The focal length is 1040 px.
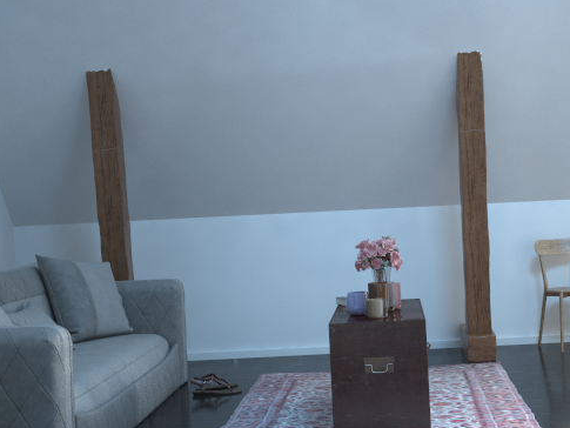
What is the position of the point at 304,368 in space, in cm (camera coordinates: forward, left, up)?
(647, -13, -95)

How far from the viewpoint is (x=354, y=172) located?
677 cm

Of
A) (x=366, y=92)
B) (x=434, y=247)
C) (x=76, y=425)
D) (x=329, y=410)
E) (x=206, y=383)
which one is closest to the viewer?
(x=76, y=425)

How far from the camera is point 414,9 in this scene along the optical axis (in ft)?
19.5

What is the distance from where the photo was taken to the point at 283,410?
5208mm

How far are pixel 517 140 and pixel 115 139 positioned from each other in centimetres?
250

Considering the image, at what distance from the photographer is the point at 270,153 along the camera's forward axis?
670 centimetres

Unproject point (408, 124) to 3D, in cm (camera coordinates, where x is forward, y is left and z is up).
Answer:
(649, -77, 56)

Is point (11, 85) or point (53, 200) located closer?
point (11, 85)

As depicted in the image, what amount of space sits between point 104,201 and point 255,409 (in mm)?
1862

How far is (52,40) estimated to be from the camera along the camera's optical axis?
6.22 m

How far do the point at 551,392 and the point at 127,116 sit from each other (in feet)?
10.1

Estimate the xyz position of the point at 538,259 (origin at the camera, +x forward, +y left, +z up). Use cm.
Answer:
(687, -170, -31)

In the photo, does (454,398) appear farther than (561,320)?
No

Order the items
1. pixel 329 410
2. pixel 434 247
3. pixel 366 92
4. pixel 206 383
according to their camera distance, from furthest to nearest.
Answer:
pixel 434 247, pixel 366 92, pixel 206 383, pixel 329 410

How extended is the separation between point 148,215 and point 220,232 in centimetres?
49

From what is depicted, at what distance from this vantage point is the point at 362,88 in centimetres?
633

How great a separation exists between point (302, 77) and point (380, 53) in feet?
1.63

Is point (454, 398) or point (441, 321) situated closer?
point (454, 398)

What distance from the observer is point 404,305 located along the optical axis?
5.18 metres

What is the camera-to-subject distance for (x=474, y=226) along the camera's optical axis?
6.29 meters

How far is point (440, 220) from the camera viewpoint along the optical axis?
273 inches

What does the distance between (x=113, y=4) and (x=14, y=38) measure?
0.65m
